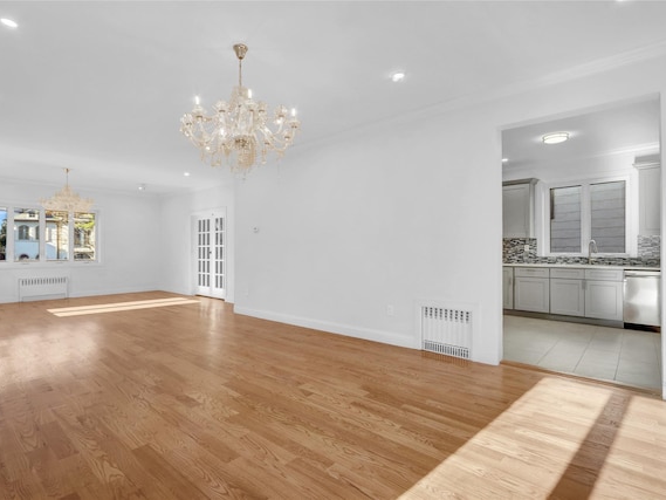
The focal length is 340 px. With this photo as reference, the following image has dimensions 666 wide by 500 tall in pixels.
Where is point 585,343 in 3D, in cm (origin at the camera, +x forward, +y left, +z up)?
(443, -317, -118)

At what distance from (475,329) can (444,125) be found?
88.4 inches

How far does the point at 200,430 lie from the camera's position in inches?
87.5

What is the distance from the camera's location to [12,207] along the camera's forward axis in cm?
756

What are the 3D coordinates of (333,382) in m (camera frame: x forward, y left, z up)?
(3.06, 0.00, -1.17)

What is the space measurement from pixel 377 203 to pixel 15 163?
258 inches

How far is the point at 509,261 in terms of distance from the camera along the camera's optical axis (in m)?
6.85

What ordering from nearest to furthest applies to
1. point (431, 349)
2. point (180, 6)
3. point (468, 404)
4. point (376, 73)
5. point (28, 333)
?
point (180, 6) → point (468, 404) → point (376, 73) → point (431, 349) → point (28, 333)

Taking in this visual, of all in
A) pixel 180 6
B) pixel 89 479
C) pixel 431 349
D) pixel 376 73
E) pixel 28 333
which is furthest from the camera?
pixel 28 333

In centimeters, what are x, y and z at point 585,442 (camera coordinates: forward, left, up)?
(216, -154, -117)

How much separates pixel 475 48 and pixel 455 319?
8.44 ft

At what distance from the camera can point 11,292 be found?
24.5 ft

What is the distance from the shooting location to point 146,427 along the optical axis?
2.25 meters

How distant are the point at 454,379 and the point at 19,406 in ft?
11.5

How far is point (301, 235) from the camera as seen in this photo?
5265 mm

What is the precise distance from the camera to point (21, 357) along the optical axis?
369 cm

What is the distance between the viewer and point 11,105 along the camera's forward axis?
12.0 ft

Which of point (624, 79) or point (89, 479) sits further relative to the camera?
point (624, 79)

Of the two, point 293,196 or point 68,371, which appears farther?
point 293,196

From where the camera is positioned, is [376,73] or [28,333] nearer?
[376,73]

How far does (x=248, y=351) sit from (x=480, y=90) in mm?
3739

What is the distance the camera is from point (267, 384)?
3.00 metres

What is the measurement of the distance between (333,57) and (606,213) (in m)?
5.59
